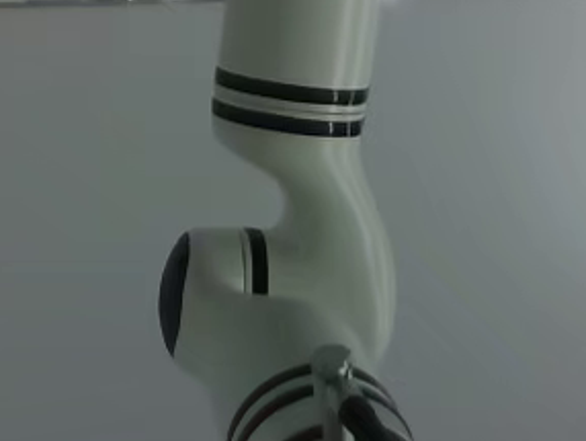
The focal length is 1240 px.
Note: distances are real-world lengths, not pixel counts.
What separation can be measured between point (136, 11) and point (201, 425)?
311 mm

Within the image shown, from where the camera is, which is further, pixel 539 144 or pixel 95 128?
pixel 539 144

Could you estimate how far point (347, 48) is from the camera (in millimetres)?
452

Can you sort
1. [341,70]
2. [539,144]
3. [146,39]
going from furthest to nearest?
[539,144]
[146,39]
[341,70]

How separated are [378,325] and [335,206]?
0.052m

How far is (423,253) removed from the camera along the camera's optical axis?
93.4cm

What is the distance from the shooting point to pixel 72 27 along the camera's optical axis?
2.608ft

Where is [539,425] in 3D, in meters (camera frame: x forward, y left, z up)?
(1.024, -0.203, -0.168)

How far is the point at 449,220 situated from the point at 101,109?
0.280 meters

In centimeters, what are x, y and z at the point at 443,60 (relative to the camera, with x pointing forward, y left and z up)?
(88.9, -10.8, 11.5)

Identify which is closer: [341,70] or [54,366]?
[341,70]

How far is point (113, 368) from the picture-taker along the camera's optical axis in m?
0.880

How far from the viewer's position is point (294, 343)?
45.1cm

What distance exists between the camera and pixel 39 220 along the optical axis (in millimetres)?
827

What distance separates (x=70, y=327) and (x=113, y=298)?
35 millimetres

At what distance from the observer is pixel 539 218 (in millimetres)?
959

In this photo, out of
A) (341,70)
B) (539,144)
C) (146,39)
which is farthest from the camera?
(539,144)

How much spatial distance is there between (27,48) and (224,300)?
370mm

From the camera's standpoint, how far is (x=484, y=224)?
944 millimetres

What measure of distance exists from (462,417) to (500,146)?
224 millimetres

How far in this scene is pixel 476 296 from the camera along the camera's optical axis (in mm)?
962

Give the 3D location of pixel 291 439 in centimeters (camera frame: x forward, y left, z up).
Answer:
(41.0, 0.0, -7.2)
